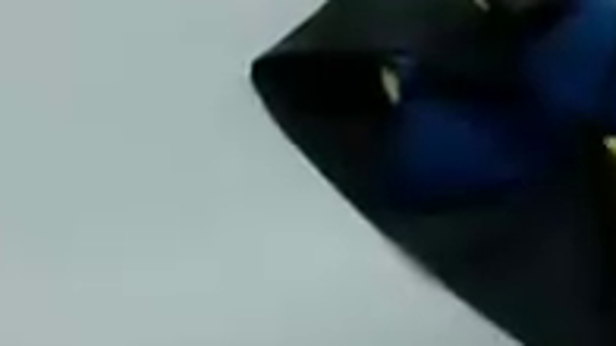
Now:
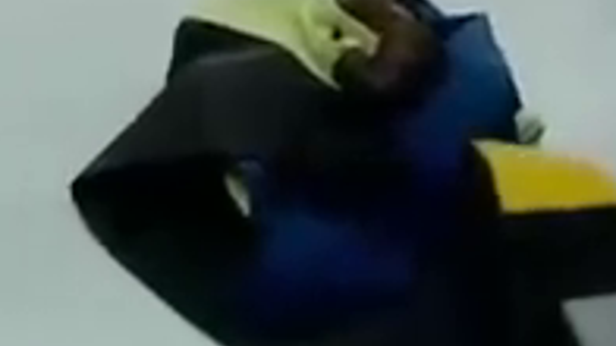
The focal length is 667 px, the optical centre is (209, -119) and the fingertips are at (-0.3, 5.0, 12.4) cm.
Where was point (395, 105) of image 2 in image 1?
[529, 27]
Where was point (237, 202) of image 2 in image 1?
[388, 91]
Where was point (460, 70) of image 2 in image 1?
[588, 5]
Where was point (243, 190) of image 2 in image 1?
[395, 81]
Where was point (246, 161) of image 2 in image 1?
[400, 56]
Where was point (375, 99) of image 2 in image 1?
[513, 19]
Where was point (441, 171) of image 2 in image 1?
[562, 95]
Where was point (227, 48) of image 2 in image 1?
out of view
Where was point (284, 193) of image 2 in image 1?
[429, 90]
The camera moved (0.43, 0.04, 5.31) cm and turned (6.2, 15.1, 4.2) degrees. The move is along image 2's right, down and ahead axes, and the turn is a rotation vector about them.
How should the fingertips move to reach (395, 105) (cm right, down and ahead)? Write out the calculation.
In image 1: (529, 27)
Lens distortion: too large to triangulate
Depth by eye: about 26.8 cm
Right of the camera: about 8.0 cm
Down from the camera: about 9.6 cm
Offset = (right, down, depth) - fingertips = (8.0, 9.6, 26.8) - (-0.3, 5.0, 12.4) = (8.3, 4.6, 14.4) cm
Between the fingers? no
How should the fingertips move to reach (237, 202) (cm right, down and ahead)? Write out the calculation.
In image 1: (388, 91)
Lens distortion: too large to triangulate
Depth by eye: about 26.9 cm
Right of the camera: about 1.2 cm
Down from the camera: about 14.1 cm
Offset = (right, down, depth) - fingertips = (1.2, 14.1, 26.9) - (-0.3, 5.0, 12.4) = (1.5, 9.1, 14.5) cm
Between the fingers? no
